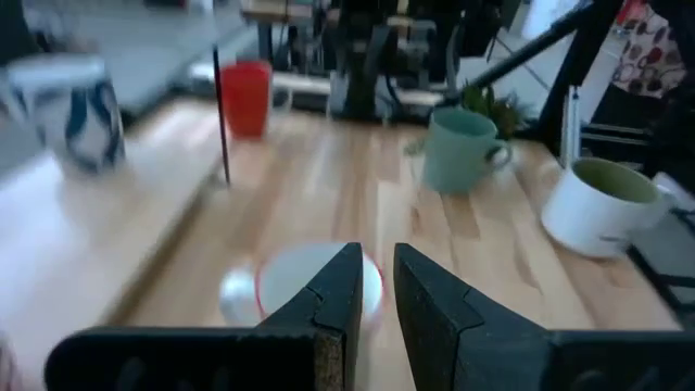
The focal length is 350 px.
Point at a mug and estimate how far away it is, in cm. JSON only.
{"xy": [606, 202], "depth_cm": 37.7}
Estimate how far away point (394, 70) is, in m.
0.450
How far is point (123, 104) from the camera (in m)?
0.576
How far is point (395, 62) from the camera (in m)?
0.446
